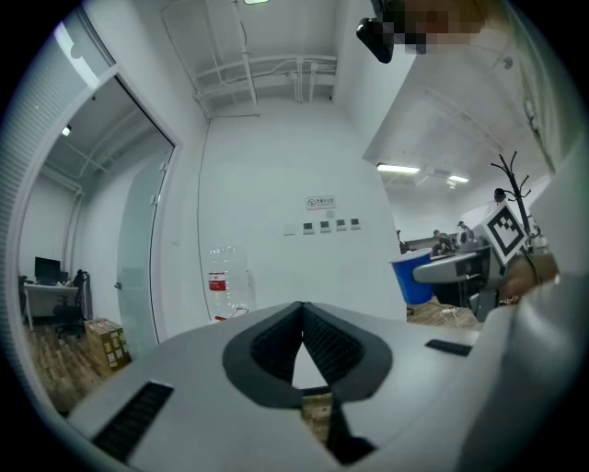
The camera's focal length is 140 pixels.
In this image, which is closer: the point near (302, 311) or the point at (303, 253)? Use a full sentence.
For the point near (302, 311) versus the point at (303, 253), closer to the camera is the point near (302, 311).

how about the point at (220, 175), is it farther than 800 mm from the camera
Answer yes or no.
Yes.

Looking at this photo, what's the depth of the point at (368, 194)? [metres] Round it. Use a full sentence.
The distance between the lens and the point at (368, 194) is 1.18 m.

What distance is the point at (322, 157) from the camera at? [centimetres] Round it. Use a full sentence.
The point at (322, 157) appears at a camera distance of 125 cm.

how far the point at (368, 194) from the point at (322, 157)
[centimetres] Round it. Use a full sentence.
Taking depth into account, the point at (368, 194) and the point at (322, 157) are 57 cm apart.

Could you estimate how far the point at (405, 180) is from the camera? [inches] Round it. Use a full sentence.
The estimated depth of the point at (405, 180) from the camera is 121 in.

